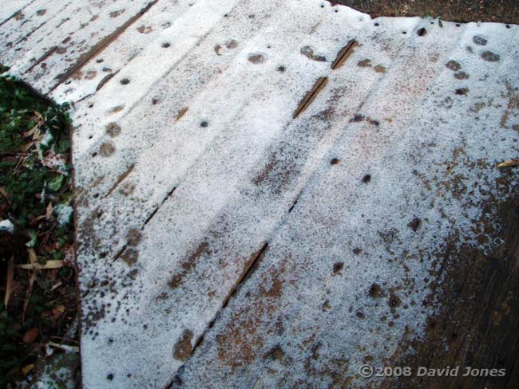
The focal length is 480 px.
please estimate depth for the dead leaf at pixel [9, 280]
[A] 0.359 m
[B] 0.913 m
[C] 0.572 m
B
